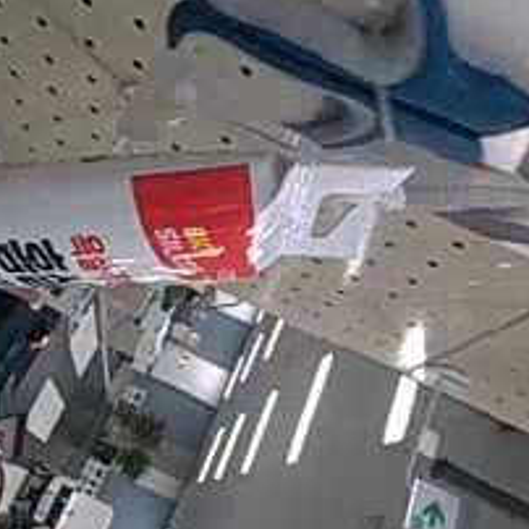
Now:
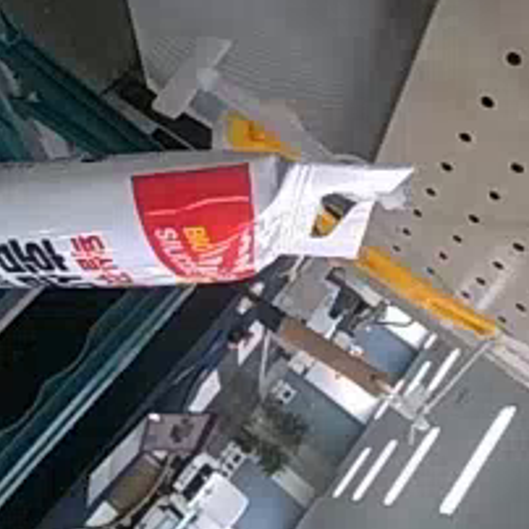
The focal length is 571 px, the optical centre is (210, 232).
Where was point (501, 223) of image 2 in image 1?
[73, 117]
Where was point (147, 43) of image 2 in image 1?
out of view
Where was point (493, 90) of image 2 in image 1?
out of view
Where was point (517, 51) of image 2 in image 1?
out of view
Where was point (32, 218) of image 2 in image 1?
moved
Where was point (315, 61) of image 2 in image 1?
out of view
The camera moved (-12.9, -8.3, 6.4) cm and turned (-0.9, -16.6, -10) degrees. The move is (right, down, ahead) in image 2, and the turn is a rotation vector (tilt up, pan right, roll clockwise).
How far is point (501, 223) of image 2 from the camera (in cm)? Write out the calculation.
In image 1: (73, 117)
Lens distortion: small
Corrected for the turn = (73, 117) rotated by (0.9, 16.6, 10) degrees = (262, 103)
Parallax in x = 262 - 501 = -239 px
Pixels from centre = 262 - 210 = 52 px
Depth = (focal length * move right - pixels from centre * move ahead) / parallax = (571 * (-12.9) - 52 * 6.4) / (-239) = (-7365.9 - 332.8) / (-239) = -7698.7 / (-239) = 32.2 cm
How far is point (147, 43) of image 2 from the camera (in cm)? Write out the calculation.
In image 1: out of view, so can't triangulate
Depth: about 52.0 cm
